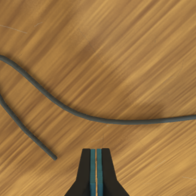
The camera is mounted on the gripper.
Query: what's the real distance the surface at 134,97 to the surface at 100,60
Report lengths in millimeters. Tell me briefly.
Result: The 3D distance between the surface at 134,97 and the surface at 100,60 comes to 34mm.
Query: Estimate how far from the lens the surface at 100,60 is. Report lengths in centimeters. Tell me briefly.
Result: The surface at 100,60 lies at roughly 13.4cm from the camera.
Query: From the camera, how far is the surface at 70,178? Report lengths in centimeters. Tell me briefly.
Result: From where the picture was taken, the surface at 70,178 is about 17.7cm away.
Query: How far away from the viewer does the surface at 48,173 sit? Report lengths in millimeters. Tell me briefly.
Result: The depth of the surface at 48,173 is 173mm.
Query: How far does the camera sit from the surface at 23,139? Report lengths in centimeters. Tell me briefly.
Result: The distance between the lens and the surface at 23,139 is 15.7cm.
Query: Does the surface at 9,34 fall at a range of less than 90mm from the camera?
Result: no
